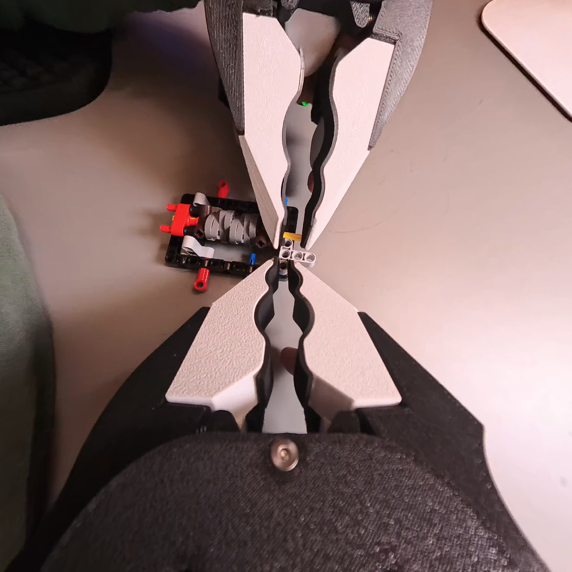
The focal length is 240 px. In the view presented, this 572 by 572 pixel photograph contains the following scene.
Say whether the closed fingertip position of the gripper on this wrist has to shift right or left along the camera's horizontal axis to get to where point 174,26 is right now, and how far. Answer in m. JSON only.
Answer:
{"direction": "left", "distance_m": 0.113}

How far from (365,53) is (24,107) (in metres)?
0.287

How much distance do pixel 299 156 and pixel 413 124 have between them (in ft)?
0.332

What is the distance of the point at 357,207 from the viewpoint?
0.186 meters

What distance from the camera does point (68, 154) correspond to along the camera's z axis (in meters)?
0.208

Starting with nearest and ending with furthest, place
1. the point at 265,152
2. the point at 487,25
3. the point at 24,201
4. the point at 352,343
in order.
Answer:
1. the point at 352,343
2. the point at 265,152
3. the point at 24,201
4. the point at 487,25

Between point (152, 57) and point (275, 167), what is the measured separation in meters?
0.232

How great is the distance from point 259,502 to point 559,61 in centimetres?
37.7

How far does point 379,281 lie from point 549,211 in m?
0.140

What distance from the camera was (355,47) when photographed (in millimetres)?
111

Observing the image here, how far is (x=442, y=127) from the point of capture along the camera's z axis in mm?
201

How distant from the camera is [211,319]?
9.0 centimetres

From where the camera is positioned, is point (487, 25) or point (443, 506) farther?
point (487, 25)

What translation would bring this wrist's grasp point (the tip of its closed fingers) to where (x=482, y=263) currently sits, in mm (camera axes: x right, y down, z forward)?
(140, -2, 19)

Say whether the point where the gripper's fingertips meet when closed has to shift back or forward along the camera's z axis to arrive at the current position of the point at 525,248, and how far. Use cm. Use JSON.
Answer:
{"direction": "forward", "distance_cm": 2.0}

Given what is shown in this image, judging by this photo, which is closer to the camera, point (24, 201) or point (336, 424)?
point (336, 424)

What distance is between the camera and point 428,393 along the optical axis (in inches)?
2.58

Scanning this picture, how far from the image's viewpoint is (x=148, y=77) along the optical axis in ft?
0.743

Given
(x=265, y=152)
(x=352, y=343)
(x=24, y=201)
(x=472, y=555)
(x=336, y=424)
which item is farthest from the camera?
(x=24, y=201)

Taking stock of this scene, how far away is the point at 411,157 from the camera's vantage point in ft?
0.639

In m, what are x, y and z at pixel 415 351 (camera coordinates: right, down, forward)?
(0.085, 0.043, 0.158)

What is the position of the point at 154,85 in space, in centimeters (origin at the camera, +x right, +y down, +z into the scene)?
(-12.3, -18.6, 22.3)

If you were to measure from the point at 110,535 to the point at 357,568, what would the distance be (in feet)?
0.132

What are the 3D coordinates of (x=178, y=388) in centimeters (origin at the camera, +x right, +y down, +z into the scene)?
(-3.0, 2.8, 6.6)

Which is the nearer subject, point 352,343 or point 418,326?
point 352,343

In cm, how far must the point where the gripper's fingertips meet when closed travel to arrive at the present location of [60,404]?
17.5

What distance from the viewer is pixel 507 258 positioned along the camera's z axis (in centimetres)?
17.1
